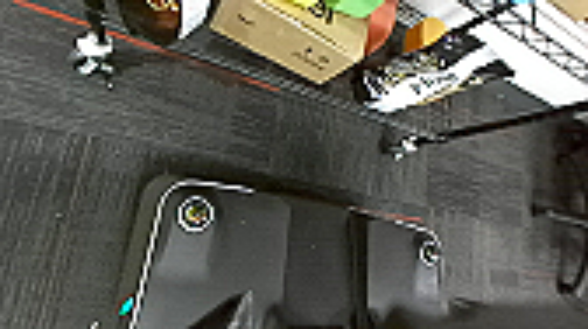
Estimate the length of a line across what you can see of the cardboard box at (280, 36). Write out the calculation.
True size ≈ 27.9 cm
Endpoints: (215, 21), (362, 56)
Size in the image = √((362 − 215)² + (56 − 21)²) = 151 px
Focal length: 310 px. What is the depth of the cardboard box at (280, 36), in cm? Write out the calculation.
Depth = focal length × true size / size in the image = 310 × 27.9 / 151 = 57.3 cm
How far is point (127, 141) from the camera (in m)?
0.728
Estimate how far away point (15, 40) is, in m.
0.652
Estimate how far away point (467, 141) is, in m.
1.301
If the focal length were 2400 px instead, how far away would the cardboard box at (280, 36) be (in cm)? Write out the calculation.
Depth = focal length × true size / size in the image = 2400 × 27.9 / 151 = 443.4 cm
